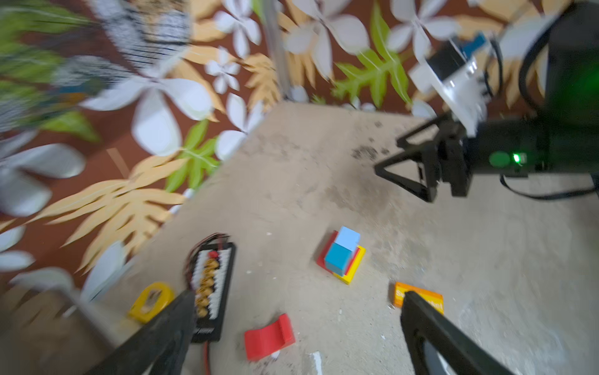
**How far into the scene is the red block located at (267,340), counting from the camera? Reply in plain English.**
The z-distance from the camera to the red block located at (267,340) is 11.2 inches.

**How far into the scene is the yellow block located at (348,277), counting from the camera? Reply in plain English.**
The z-distance from the camera to the yellow block located at (348,277) is 12.4 inches.

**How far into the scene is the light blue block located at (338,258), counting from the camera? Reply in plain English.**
The z-distance from the camera to the light blue block located at (338,258) is 12.0 inches.

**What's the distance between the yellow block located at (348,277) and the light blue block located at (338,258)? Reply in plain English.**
A straight line from the yellow block located at (348,277) to the light blue block located at (338,258) would be 1.5 inches long.

